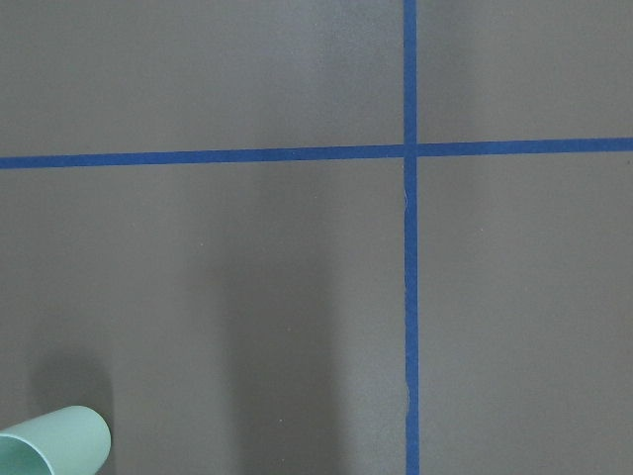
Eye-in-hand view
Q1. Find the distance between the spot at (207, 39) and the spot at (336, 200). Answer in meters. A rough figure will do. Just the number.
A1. 0.17

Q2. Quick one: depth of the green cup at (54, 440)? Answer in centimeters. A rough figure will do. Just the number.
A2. 32

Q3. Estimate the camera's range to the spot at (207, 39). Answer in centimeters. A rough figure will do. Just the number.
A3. 38

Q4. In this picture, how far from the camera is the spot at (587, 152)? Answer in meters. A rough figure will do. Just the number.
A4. 0.35

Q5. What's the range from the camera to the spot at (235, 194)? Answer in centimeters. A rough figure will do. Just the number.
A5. 38

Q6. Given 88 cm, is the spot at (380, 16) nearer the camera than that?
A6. Yes

